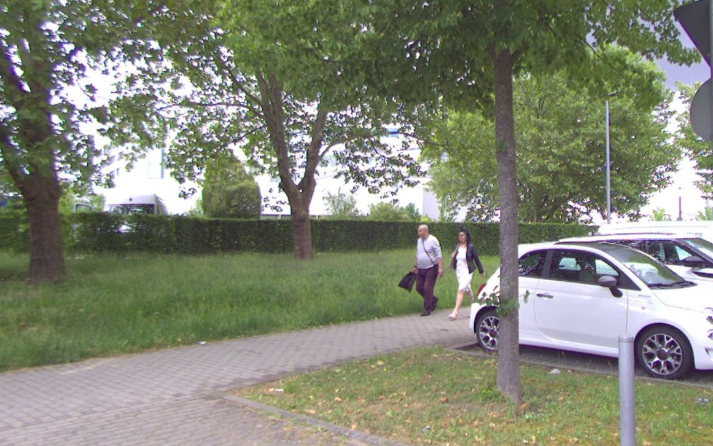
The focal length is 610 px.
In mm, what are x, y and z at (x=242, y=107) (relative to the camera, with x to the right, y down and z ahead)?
(-4722, -4637, 26238)

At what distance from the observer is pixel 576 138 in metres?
28.9

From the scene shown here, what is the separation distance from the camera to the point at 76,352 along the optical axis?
791 cm

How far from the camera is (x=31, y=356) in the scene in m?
7.64

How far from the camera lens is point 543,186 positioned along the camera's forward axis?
32483mm

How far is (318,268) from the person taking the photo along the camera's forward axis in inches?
612

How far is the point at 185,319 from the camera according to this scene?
9844 millimetres

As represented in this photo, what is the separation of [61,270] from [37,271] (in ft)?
6.82

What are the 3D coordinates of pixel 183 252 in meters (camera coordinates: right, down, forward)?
(-5.92, 0.97, 21.69)

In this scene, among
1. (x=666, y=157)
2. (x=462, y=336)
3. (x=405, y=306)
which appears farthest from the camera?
(x=666, y=157)

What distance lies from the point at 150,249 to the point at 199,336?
12509 millimetres

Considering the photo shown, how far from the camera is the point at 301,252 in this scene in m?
21.4

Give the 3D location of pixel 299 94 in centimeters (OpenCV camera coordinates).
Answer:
(-52, -114, 576)

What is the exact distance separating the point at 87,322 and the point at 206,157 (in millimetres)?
15844

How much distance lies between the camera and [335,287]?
13436 mm

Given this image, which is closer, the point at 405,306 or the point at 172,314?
the point at 172,314

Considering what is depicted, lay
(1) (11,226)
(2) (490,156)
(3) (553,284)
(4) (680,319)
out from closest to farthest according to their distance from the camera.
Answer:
(4) (680,319) → (3) (553,284) → (1) (11,226) → (2) (490,156)

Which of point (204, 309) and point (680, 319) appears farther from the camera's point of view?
point (204, 309)

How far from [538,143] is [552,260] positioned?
88.3ft

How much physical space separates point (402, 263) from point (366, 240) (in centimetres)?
949

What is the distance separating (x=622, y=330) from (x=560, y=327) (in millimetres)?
812

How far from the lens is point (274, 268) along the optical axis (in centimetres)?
1612

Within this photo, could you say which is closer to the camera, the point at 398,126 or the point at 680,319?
the point at 680,319
